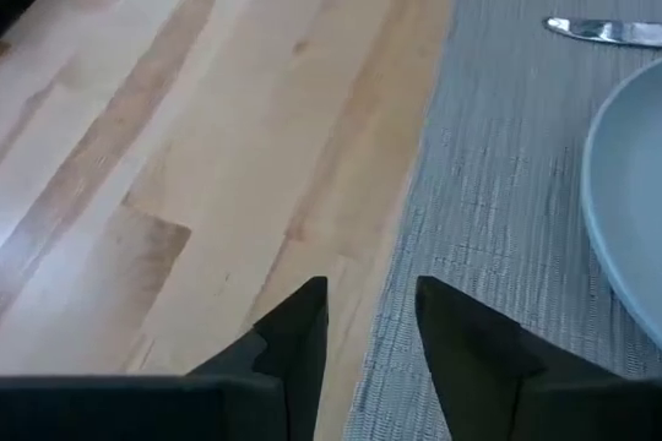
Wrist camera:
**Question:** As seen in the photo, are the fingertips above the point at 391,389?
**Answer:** Yes.

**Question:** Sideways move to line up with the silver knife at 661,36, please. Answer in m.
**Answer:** 0.186 metres to the right.

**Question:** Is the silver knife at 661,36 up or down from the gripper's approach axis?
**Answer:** It's up in the gripper's frame.

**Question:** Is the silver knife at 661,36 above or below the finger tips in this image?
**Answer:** The silver knife at 661,36 appears above the finger tips in the image.

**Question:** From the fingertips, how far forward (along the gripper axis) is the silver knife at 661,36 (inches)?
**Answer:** The silver knife at 661,36: 6.6 inches.

